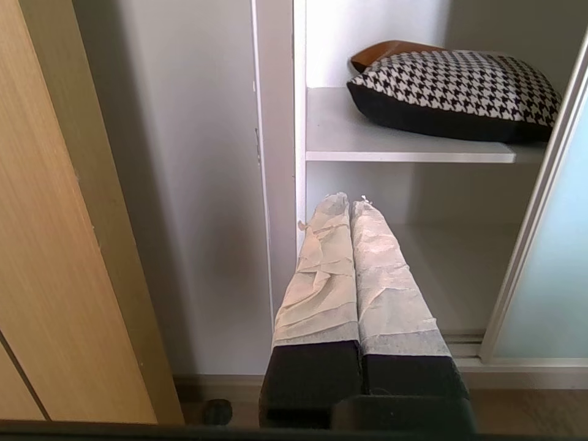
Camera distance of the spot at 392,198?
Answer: 124.7 centimetres
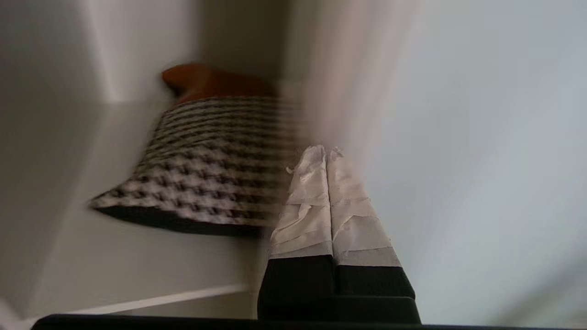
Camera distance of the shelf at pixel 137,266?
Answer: 39.5 centimetres
